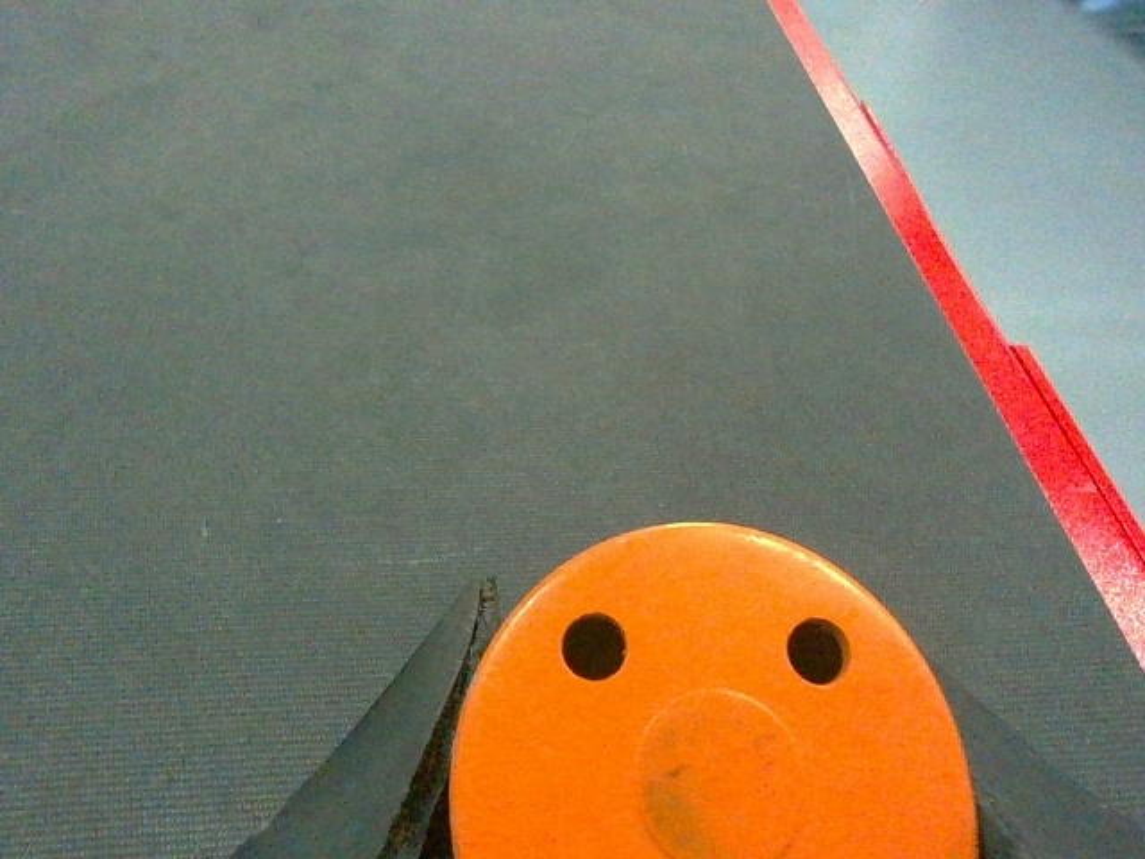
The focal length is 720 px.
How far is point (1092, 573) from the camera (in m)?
0.29
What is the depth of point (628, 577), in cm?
6.9
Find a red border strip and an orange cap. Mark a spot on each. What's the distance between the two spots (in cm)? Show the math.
Red border strip: pixel (1086, 501), depth ≈ 31.3 cm
Orange cap: pixel (698, 693), depth ≈ 6.5 cm
Difference in the image plane ≈ 21.1 cm
Depth difference = 31.3 - 6.5 = 24.8 cm
Total distance = √(difference in the image plane² + depth difference²) = √(21.1² + 24.8²) = 32.6 cm
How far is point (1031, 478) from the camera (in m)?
0.32
